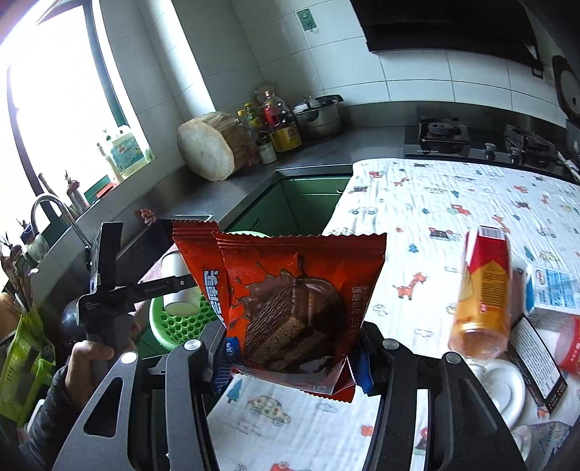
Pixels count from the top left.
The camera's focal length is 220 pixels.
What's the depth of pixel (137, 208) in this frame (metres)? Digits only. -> 0.807
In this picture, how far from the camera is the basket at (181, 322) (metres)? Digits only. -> 0.403
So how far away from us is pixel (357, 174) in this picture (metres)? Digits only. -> 0.520
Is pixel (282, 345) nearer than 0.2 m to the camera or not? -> yes
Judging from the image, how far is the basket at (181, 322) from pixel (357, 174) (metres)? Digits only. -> 0.530
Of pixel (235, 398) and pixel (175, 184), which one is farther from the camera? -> pixel (175, 184)
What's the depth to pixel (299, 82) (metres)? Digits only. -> 0.953
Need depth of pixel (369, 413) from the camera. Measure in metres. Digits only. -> 0.157
